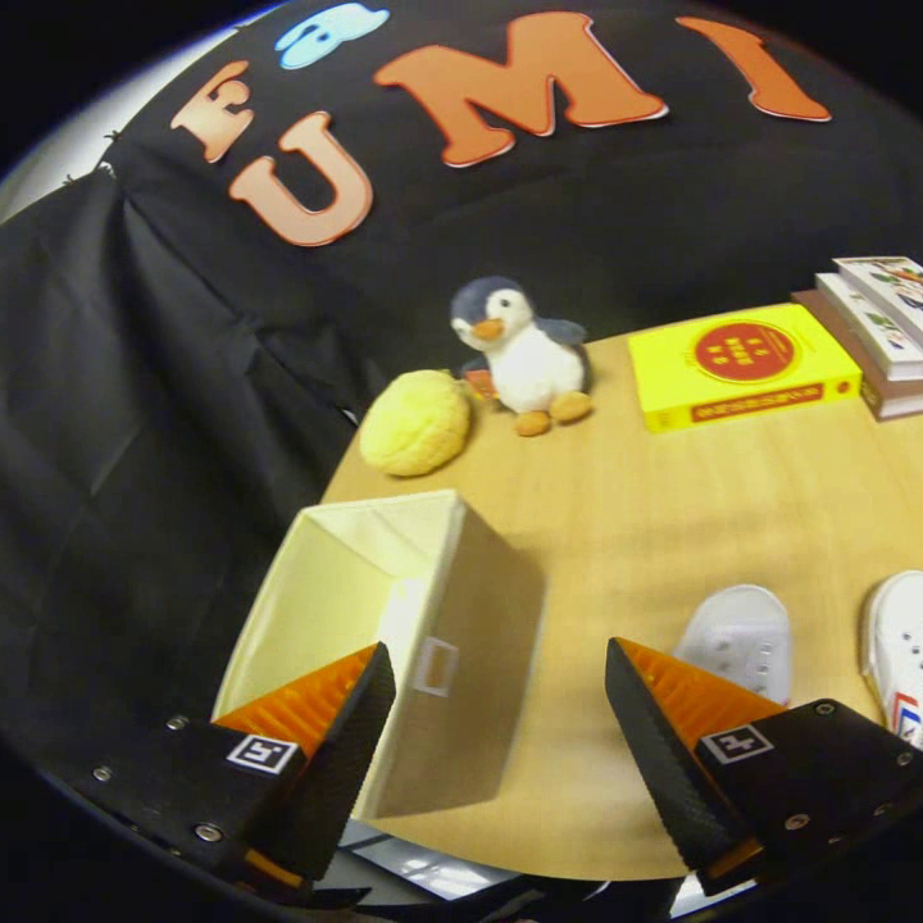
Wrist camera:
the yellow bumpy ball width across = 14.9 centimetres
